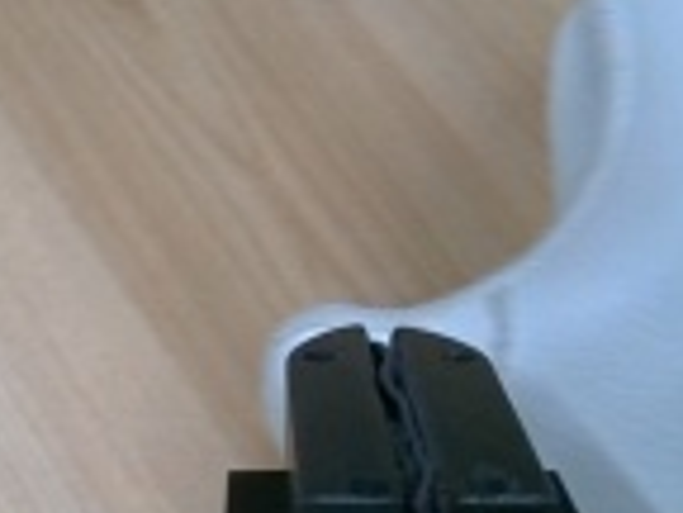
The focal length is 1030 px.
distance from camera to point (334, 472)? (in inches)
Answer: I'd say 3.2 in.
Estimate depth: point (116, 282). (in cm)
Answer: The camera is 21.7 cm from point (116, 282).
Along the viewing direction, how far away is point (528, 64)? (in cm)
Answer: Its depth is about 22.7 cm.
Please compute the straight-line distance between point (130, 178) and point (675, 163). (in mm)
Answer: About 129 mm, straight-line.
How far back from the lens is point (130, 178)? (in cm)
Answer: About 22.6 cm.
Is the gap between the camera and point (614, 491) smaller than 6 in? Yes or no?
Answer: Yes
